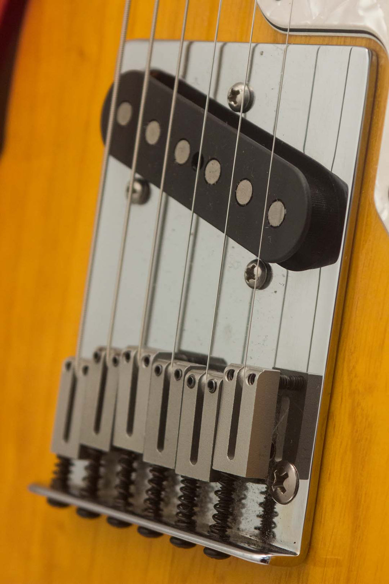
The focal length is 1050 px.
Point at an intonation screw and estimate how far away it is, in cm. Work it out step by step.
Location: (222, 514)
Edges: (215, 559), (228, 474)
Apparent size = √((228 − 215)² + (559 − 474)²) = 86 px
True size ≈ 1.7 cm
Distance from the camera = focal length × true size / apparent size = 1050 × 1.7 / 86 = 20.8 cm
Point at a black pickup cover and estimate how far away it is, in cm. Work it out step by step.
Location: (252, 163)
Edges: (110, 90), (339, 244)
Apparent size = √((339 − 110)² + (244 − 90)²) = 276 px
True size ≈ 5.5 cm
Distance from the camera = focal length × true size / apparent size = 1050 × 5.5 / 276 = 20.9 cm
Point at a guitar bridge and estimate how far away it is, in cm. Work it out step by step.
Location: (216, 335)
Edges: (174, 542), (262, 44)
Apparent size = √((262 − 174)² + (542 − 44)²) = 506 px
True size ≈ 10.1 cm
Distance from the camera = focal length × true size / apparent size = 1050 × 10.1 / 506 = 21.0 cm
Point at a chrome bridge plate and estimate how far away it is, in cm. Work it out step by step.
Location: (276, 307)
Edges: (189, 538), (269, 44)
Apparent size = √((269 − 189)² + (538 − 44)²) = 500 px
True size ≈ 10.0 cm
Distance from the camera = focal length × true size / apparent size = 1050 × 10.0 / 500 = 21.0 cm
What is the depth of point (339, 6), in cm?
20.4
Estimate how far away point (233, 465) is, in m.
0.197
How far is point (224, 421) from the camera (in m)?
0.200
